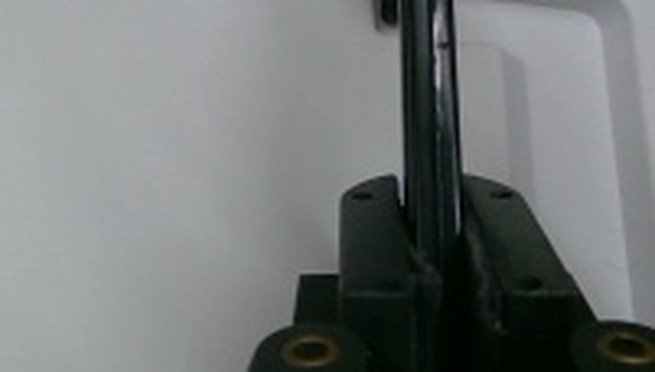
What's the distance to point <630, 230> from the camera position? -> Roughly 5.8 inches
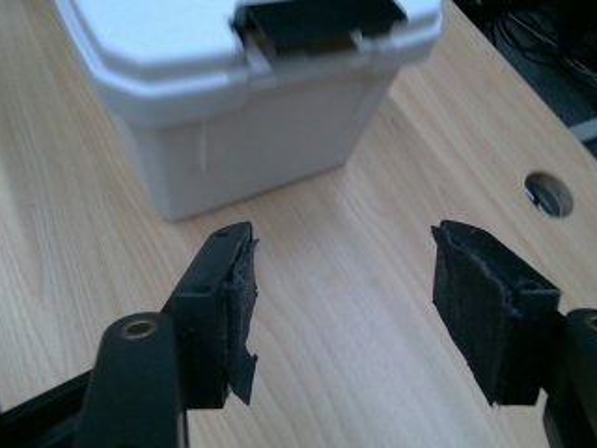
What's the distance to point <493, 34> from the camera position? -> Roughly 62.4 inches
